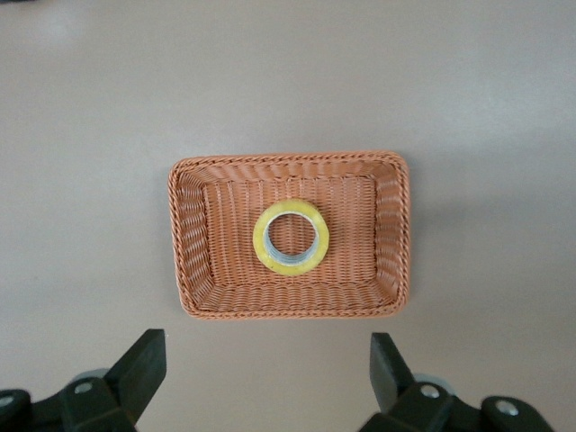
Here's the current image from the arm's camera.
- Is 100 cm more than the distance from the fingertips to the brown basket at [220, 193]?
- yes
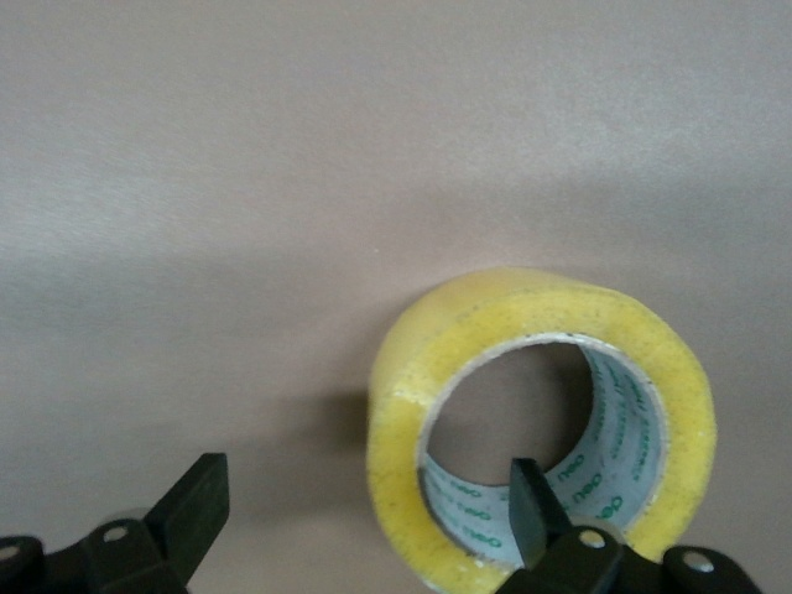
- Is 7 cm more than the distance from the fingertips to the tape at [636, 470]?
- no
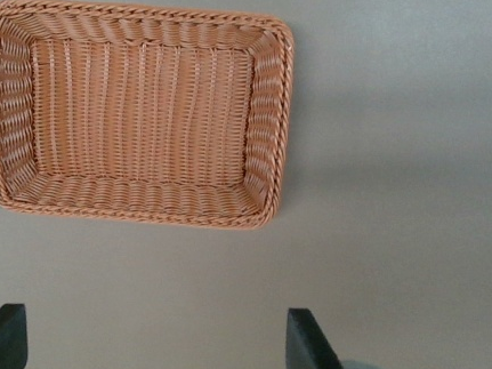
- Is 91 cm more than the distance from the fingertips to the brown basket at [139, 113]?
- yes
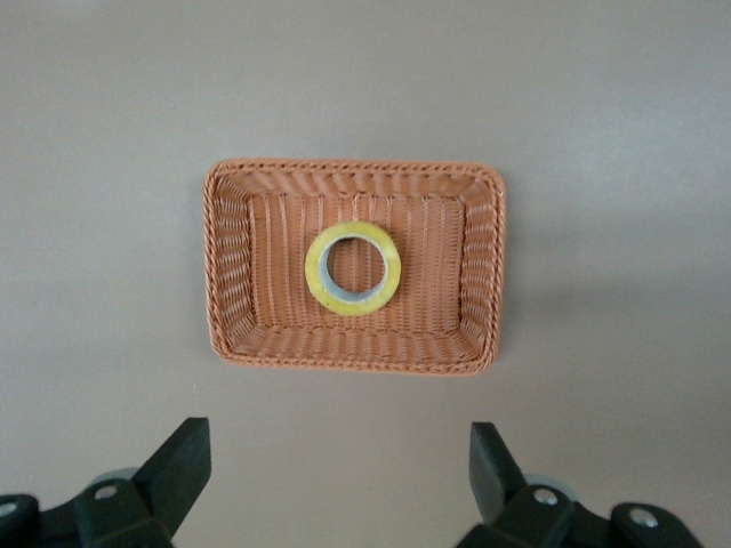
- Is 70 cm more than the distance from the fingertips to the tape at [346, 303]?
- yes
